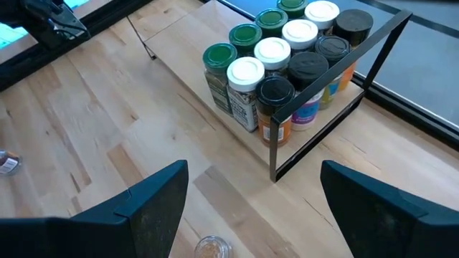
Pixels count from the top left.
Query: Straight-line check: does the green-lidded jar seen at column 271, row 18 lie more than 200 mm from the fingertips?
Result: Yes.
Query: would sliding the small spice jar seen at column 271, row 52 to the right take it further from the gripper?
Result: Yes.
Query: what vertical direction in the picture gets the gripper away from the small spice jar seen at column 271, row 52, down or up?
Result: Down.
Query: Does 300 mm of forward motion overshoot the small spice jar seen at column 271, row 52, in terms of where the gripper's fingertips end up?
Result: Yes.
